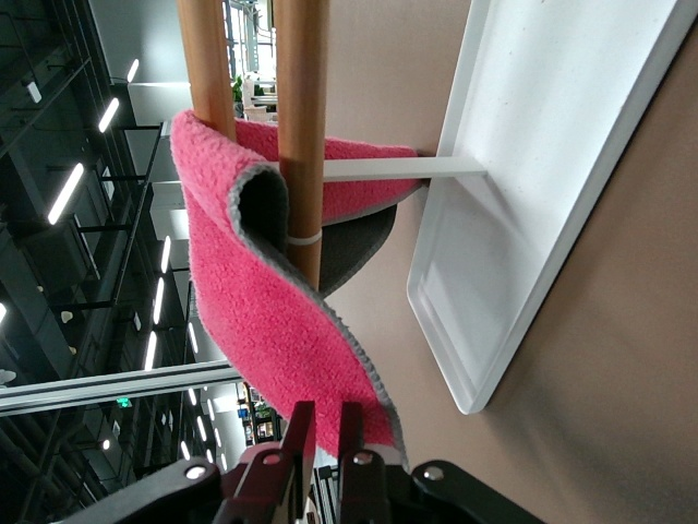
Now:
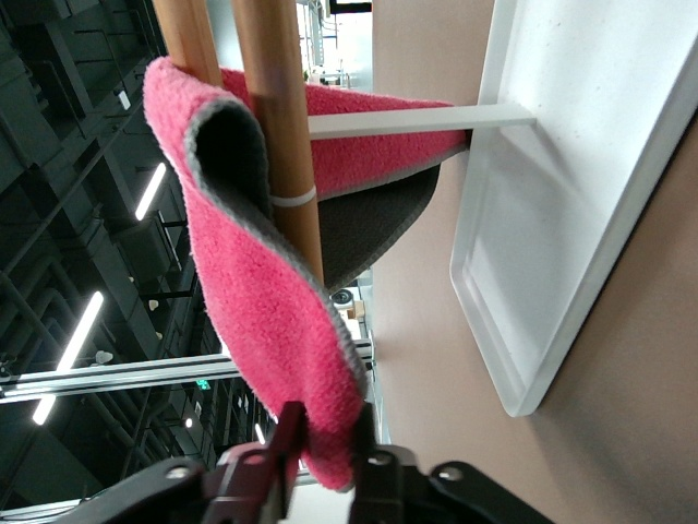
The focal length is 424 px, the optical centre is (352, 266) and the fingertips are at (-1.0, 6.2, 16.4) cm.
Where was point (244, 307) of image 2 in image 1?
[257, 323]
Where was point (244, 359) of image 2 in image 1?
[252, 371]
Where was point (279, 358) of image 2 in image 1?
[286, 368]
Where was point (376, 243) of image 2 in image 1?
[347, 268]
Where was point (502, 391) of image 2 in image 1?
[455, 393]
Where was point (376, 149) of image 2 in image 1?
[354, 189]
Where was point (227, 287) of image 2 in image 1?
[237, 307]
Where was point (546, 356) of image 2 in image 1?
[495, 364]
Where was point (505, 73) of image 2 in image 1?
[461, 130]
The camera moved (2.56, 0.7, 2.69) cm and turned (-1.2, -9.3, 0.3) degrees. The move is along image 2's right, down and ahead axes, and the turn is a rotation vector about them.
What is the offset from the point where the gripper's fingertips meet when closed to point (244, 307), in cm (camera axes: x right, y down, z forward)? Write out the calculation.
Same point in image 1: (257, 323)
Lens distortion: small
Corrected for the turn = (257, 323) rotated by (1.2, 9.3, -0.3) degrees = (328, 313)
Disparity in x = 328 - 244 = 84 px
Pixels from centre = 328 - 352 = -24 px
Depth = (focal length * move right - pixels from centre * move ahead) / disparity = (424 * 2.56 - (-24) * 2.69) / 84 = (1085.44 - (-64.56)) / 84 = 1150 / 84 = 13.7 cm
Right of the camera = (x - centre x) * depth / focal length = (244 - 352) * 13.7 / 424 = -3.5 cm
Down from the camera = (y - centre y) * depth / focal length = (307 - 266) * 13.7 / 424 = 1.3 cm
Offset = (right, down, depth) - fingertips = (-3.5, 1.3, 13.7) - (-1.0, 6.2, 16.4) = (-2.5, -4.9, -2.7) cm
Between the fingers? no
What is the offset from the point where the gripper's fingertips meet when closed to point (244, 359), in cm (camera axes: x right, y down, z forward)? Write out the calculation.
Same point in image 1: (252, 371)
Lens distortion: small
Corrected for the turn = (252, 371) rotated by (1.2, 9.3, -0.3) degrees = (323, 360)
Disparity in x = 323 - 244 = 79 px
Pixels from centre = 323 - 352 = -29 px
Depth = (focal length * move right - pixels from centre * move ahead) / disparity = (424 * 2.56 - (-29) * 2.69) / 79 = (1085.44 - (-78.01)) / 79 = 1163.45 / 79 = 14.7 cm
Right of the camera = (x - centre x) * depth / focal length = (244 - 352) * 14.7 / 424 = -3.7 cm
Down from the camera = (y - centre y) * depth / focal length = (359 - 266) * 14.7 / 424 = 3.2 cm
Offset = (right, down, depth) - fingertips = (-3.7, 3.2, 14.7) - (-1.0, 6.2, 16.4) = (-2.7, -3.0, -1.7) cm
Between the fingers? no
